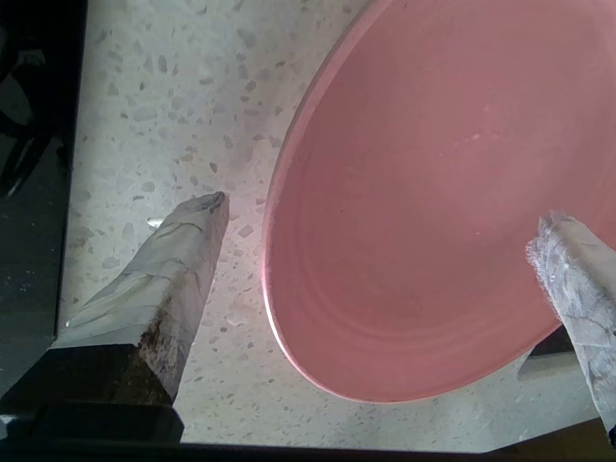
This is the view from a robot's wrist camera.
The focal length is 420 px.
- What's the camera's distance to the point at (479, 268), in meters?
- 0.201m.
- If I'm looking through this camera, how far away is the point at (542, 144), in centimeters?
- 18.2cm.
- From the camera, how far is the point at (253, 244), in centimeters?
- 15.6cm.
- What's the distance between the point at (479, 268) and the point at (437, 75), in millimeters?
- 103mm.
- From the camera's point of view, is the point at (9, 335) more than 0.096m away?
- Yes.
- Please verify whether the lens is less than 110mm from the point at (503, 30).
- No.
